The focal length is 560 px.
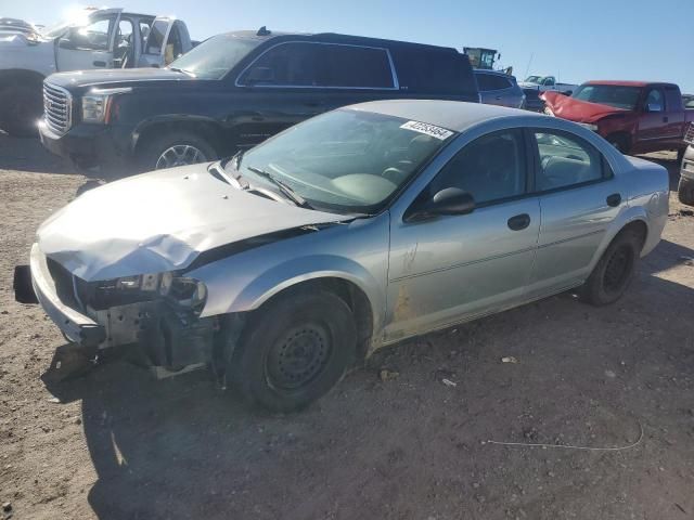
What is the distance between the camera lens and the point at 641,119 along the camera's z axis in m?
11.4

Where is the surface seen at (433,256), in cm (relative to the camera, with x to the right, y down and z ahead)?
(50, -2, 328)

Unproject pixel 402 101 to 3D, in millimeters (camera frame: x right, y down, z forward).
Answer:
(433, -1230, 4375)

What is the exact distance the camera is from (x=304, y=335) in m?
2.98

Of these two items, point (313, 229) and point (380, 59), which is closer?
point (313, 229)

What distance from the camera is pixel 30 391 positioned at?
121 inches

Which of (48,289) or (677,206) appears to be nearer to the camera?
(48,289)

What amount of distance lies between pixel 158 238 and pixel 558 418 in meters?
2.44

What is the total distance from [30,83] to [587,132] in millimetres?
9244

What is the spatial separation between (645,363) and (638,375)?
229 mm

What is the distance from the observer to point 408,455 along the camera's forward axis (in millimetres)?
2875

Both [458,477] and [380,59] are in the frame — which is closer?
[458,477]

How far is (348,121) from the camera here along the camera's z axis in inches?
160

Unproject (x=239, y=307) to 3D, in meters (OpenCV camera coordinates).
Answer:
(-0.50, 0.22, 2.62)

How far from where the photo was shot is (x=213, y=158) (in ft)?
20.8

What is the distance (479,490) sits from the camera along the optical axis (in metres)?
2.69

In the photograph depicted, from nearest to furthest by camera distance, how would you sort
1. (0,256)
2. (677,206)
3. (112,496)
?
(112,496) < (0,256) < (677,206)

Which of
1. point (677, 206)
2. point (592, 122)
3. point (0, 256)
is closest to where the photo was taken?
point (0, 256)

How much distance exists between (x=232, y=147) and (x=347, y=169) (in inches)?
131

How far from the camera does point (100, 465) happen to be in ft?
8.64

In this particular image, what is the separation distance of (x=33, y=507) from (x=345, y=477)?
1.35 metres

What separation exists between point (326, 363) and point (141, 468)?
106 cm

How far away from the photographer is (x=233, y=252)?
106 inches
